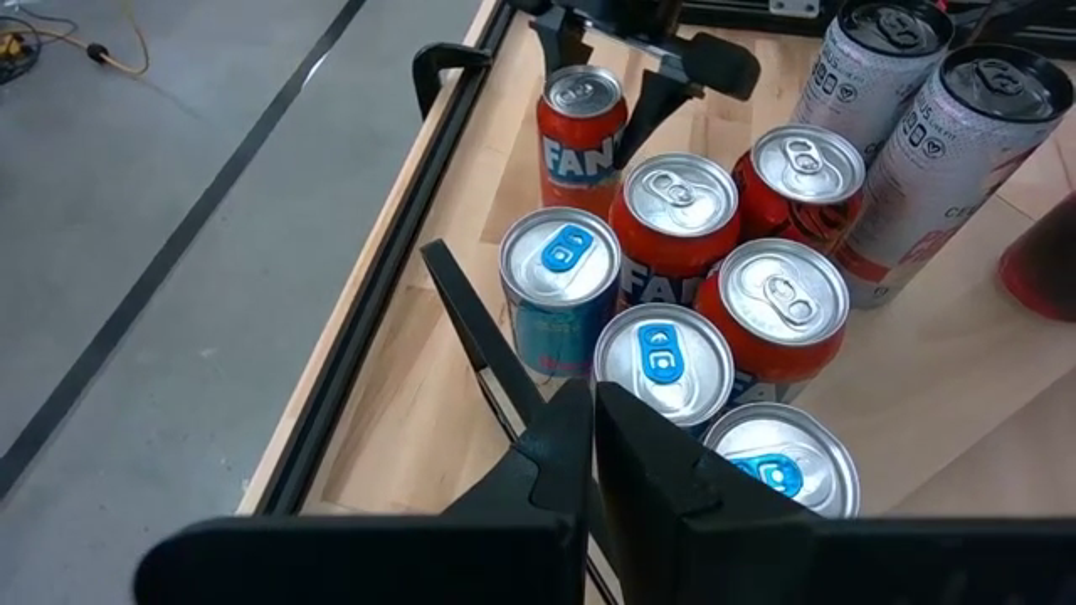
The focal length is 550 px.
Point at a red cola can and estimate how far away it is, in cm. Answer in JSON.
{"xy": [770, 299], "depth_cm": 22.9}
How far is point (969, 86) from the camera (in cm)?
24.5
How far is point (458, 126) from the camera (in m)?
0.52
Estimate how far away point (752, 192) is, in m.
0.26
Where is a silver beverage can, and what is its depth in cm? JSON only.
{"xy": [992, 103], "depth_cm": 23.9}
